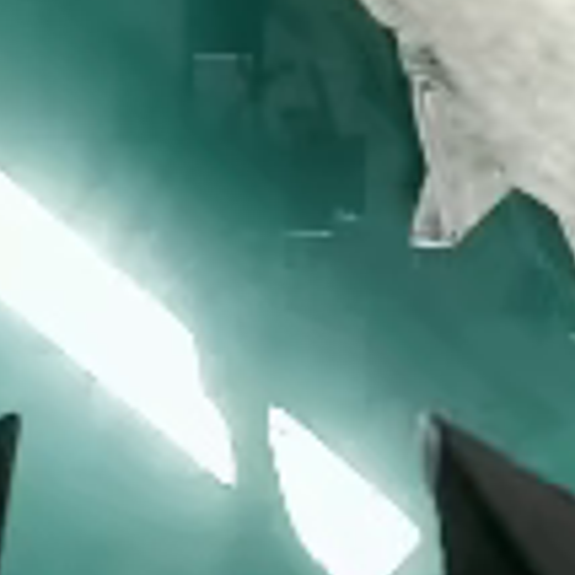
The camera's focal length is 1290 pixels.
Operator: So how far away from us is the spot at pixel (x=357, y=351) in this picture in mm? Return JSON.
Robot: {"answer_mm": 349}
Operator: Is the spot at pixel (x=110, y=534) at less than 200 mm from the camera? Return JSON.
Robot: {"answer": false}
Operator: Compute the norm of the vector from the spot at pixel (x=180, y=411) to the spot at pixel (x=282, y=137). Give it in mm. Return JSON.
Robot: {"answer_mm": 79}
Operator: Less than 700 mm from the camera: is that where the spot at pixel (x=282, y=137) is? Return JSON.
Robot: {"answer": true}
Operator: Could you estimate how far the spot at pixel (x=373, y=513) is from the camera in mm? Return JSON.
Robot: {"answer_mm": 358}
Operator: Checking: how far is the spot at pixel (x=51, y=190) from my camera right now in mm? Return JSON.
Robot: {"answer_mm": 336}
Operator: Quick one: depth of the spot at pixel (x=61, y=292) in mm? Return JSON.
Robot: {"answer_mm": 340}
Operator: What distance separates the spot at pixel (x=180, y=411) from the camera in mm? Return JSON.
Robot: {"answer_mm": 350}
